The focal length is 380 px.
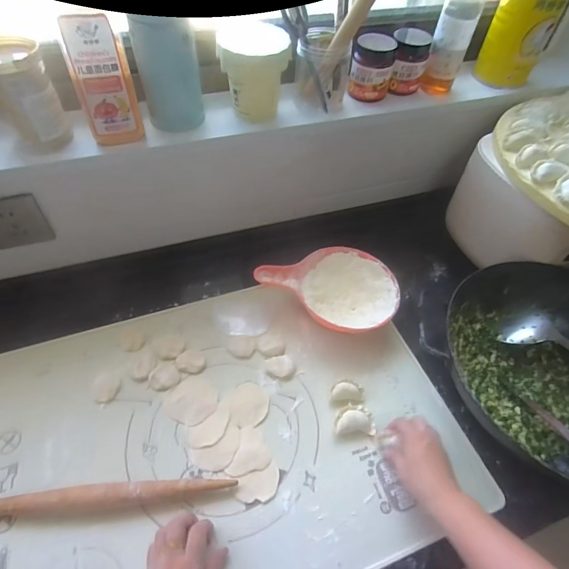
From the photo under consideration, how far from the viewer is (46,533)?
0.455m

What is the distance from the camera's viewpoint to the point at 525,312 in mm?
620

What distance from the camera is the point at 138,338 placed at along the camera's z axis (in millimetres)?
618

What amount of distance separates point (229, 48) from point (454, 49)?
37.5cm

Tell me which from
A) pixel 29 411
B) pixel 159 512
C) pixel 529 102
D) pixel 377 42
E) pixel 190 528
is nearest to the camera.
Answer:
pixel 190 528

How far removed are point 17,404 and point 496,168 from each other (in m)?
0.817

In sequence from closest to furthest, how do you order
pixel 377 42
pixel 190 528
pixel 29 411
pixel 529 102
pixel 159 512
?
1. pixel 190 528
2. pixel 159 512
3. pixel 29 411
4. pixel 377 42
5. pixel 529 102

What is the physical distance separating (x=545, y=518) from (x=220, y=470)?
16.08 inches

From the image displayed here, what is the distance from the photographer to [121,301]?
754 millimetres

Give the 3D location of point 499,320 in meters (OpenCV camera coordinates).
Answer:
(0.357, 0.059, 0.631)

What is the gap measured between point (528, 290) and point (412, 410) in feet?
0.972

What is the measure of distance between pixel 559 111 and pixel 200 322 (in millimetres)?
722

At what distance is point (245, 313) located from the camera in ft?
2.122

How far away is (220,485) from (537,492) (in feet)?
1.320

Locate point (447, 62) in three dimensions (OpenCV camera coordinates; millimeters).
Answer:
(276, -376, 642)

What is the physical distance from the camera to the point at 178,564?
407mm

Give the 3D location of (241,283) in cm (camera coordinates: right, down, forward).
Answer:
(-10.0, -0.2, 89.2)

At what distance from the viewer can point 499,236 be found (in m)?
0.639

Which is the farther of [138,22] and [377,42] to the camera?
[377,42]

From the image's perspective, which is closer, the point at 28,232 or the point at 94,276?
the point at 28,232

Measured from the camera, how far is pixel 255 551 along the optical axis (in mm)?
451

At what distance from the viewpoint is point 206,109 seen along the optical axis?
2.048 feet

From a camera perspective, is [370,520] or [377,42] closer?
[370,520]
